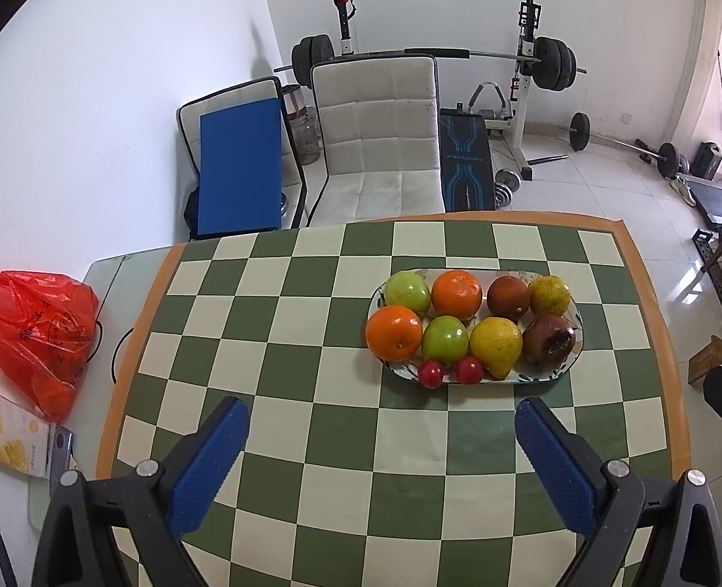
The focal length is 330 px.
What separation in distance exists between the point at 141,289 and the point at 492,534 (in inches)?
27.38

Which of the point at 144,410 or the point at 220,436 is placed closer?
the point at 220,436

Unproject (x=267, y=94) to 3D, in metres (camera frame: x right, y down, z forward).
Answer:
(-0.311, -0.648, 0.884)

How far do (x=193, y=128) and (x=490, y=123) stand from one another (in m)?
1.782

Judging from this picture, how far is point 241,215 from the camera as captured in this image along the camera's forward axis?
97.2 centimetres

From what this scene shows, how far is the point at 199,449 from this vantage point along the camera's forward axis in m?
0.078

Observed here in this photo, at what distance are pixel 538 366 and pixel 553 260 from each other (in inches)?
7.72

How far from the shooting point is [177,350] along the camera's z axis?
448 mm

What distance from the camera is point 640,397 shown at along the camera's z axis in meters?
0.295

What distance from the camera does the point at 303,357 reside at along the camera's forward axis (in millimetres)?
412

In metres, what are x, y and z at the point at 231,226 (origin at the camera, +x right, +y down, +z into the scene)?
(-0.421, -0.217, 0.979)

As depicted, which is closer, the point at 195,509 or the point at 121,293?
the point at 195,509

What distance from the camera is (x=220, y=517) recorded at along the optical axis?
0.988 ft

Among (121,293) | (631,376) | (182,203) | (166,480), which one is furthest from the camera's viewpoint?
(182,203)

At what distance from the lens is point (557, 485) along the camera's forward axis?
0.228 feet

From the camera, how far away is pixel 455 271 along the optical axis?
1.278 feet

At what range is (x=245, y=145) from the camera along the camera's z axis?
922mm

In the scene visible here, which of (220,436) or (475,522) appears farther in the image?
(475,522)

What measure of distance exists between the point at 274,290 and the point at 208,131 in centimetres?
79.9

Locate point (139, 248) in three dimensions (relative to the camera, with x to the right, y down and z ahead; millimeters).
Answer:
(-697, -145, 842)

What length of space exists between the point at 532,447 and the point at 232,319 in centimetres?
45.1

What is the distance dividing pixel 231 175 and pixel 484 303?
2.918 ft

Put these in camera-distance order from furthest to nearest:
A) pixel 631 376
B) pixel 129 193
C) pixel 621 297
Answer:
pixel 129 193 > pixel 621 297 > pixel 631 376
